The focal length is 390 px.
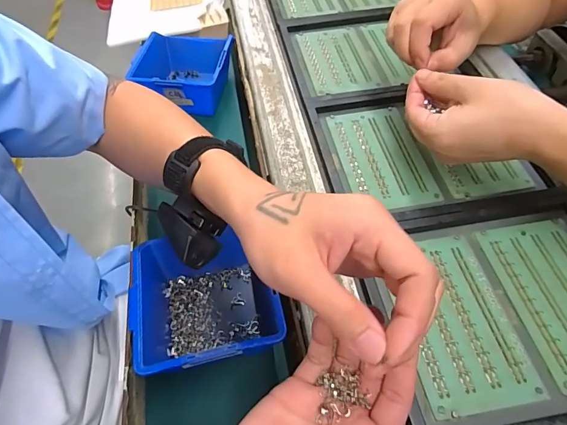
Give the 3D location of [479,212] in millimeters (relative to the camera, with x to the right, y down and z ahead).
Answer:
(182, 0, 368)

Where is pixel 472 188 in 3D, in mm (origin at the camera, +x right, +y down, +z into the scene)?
(188, -24, 396)

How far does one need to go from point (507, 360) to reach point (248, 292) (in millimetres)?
226

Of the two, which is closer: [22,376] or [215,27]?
[22,376]

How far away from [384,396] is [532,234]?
0.733ft

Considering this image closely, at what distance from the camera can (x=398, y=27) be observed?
371mm

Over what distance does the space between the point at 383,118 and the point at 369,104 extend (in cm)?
2.5

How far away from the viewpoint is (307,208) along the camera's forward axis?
0.22m

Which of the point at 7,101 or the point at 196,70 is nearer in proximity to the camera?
the point at 7,101

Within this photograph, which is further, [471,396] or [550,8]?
[550,8]

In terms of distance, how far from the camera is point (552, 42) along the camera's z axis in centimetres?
59.6

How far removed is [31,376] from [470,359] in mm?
346

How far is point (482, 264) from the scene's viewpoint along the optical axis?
348mm

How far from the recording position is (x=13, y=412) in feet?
0.95

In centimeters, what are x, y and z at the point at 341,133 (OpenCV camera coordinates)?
(6.6, -9.0, 44.8)

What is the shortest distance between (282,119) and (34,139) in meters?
0.25

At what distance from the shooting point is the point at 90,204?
4.366 ft

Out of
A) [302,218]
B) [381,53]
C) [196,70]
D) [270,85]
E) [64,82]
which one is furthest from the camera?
[196,70]

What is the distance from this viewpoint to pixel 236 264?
408 mm

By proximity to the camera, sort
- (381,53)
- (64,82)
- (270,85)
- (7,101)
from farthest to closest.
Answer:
(381,53) > (270,85) > (64,82) > (7,101)

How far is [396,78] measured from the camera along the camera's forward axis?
502 mm

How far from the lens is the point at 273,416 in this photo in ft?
0.81

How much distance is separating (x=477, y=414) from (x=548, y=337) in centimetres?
8.6
